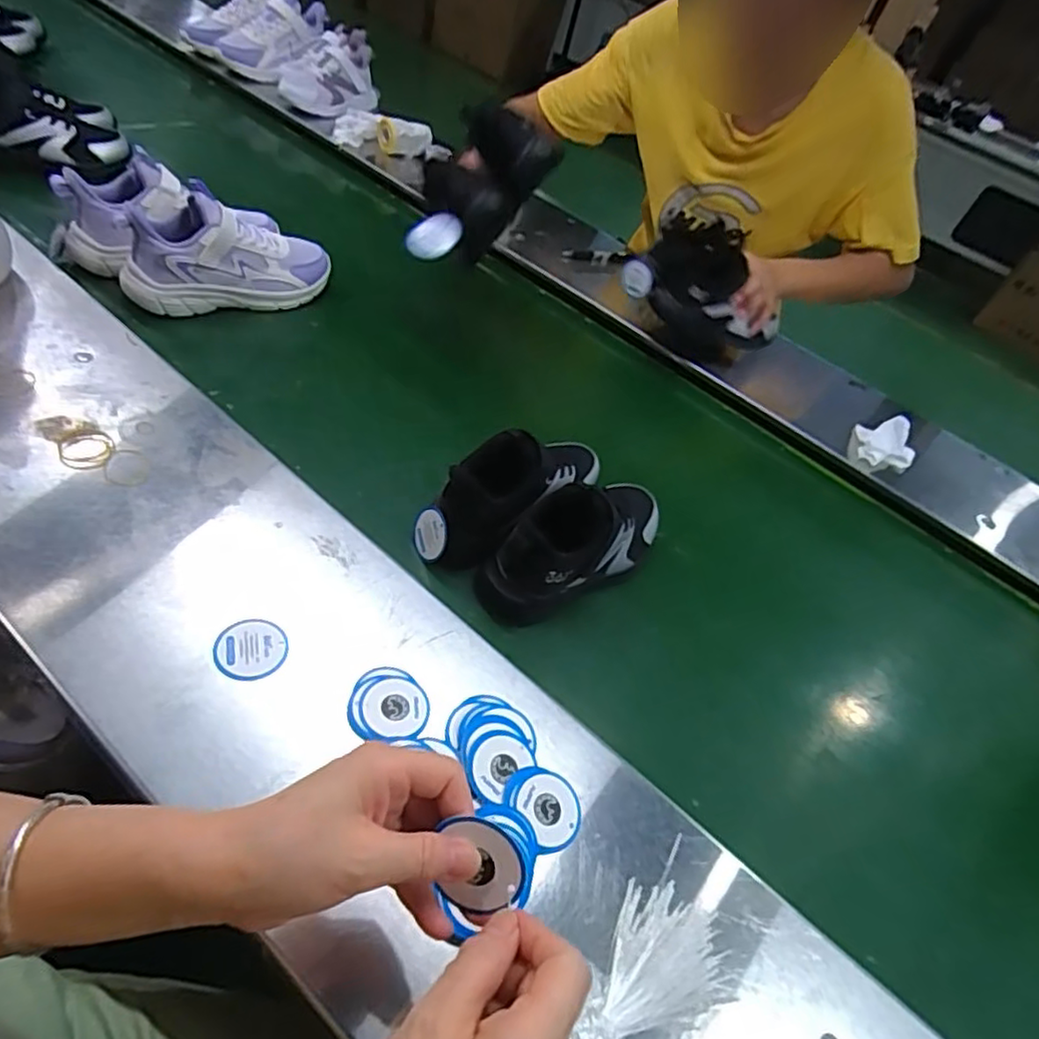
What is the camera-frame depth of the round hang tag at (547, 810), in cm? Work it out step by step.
Edges: (519, 770), (572, 841)
True size parallel to the image plane ~ 6.0 cm
Size in the image = sqrt((572 - 519)**2 + (841 - 770)**2) = 89 px
Focal length ~ 640 px
Depth = focal length * true size / size in the image = 640 * 6.0 / 89 = 43.1 cm
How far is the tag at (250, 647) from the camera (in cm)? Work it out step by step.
Edges: (212, 650), (288, 650)
True size parallel to the image plane ~ 5.4 cm
Size in the image = 288 - 212 = 76 px
Depth = focal length * true size / size in the image = 640 * 5.4 / 76 = 45.5 cm
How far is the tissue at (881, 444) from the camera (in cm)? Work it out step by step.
Edges: (847, 452), (915, 452)
True size parallel to the image plane ~ 9.3 cm
Size in the image = 915 - 847 = 68 px
Depth = focal length * true size / size in the image = 640 * 9.3 / 68 = 87.5 cm
